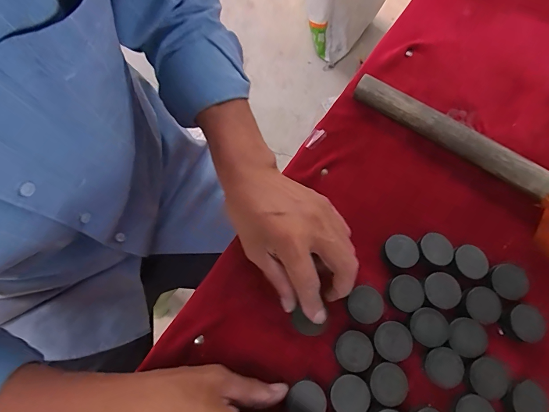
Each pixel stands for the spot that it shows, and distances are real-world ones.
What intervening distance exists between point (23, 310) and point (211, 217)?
0.25 m

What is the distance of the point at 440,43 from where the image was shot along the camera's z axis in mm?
416

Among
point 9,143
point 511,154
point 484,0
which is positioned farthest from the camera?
point 484,0

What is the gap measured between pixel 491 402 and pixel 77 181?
15.48 inches

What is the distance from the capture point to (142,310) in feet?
1.55

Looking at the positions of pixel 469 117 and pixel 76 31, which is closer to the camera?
pixel 76 31

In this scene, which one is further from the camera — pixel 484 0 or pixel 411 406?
pixel 484 0

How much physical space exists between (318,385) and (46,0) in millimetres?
323

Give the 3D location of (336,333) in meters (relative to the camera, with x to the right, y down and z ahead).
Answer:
(0.054, 0.110, 0.300)

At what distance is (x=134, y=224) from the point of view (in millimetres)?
410

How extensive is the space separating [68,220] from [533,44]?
0.55 metres

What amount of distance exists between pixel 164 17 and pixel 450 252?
343 mm

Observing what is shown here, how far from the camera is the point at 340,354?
0.963 ft

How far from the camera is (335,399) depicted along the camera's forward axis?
0.923 feet

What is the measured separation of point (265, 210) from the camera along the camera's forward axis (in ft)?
0.89

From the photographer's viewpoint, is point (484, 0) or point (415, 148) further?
point (484, 0)

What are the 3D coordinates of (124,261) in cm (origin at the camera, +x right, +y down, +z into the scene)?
(-18.5, 6.9, 42.8)

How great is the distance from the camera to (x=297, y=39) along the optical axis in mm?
1209

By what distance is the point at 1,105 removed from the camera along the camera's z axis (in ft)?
0.70

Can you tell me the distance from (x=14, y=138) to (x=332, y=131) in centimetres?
27.7

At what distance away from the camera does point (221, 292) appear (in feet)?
1.04

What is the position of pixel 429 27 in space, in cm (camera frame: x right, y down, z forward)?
(18.9, -21.8, 42.1)

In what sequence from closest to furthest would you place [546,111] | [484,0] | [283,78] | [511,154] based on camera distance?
[511,154] < [546,111] < [484,0] < [283,78]
